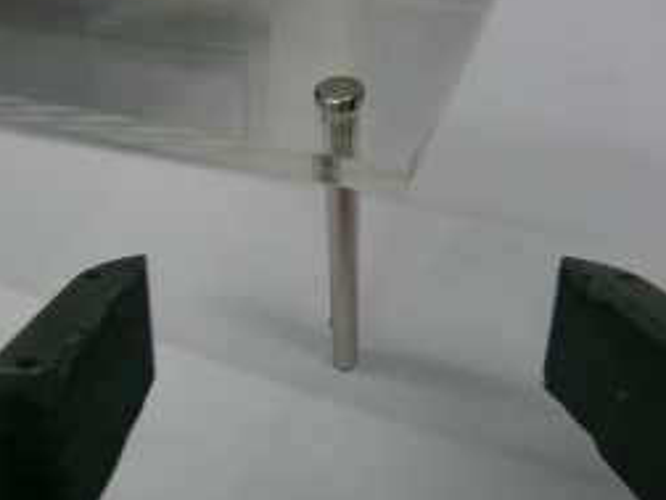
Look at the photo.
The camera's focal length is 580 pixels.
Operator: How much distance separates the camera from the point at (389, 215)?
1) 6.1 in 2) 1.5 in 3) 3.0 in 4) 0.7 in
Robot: 1
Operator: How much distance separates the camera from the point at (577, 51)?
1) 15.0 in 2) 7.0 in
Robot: 2
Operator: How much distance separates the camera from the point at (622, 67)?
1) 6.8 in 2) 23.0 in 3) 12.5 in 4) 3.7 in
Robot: 1
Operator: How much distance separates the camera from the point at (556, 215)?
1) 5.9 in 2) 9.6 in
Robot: 1
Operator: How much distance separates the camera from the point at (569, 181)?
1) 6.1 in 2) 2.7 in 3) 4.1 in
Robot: 1
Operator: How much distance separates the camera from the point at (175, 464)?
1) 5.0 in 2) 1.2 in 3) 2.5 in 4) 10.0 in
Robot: 1
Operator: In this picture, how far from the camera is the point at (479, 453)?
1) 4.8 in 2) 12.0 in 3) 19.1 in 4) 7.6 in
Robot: 1
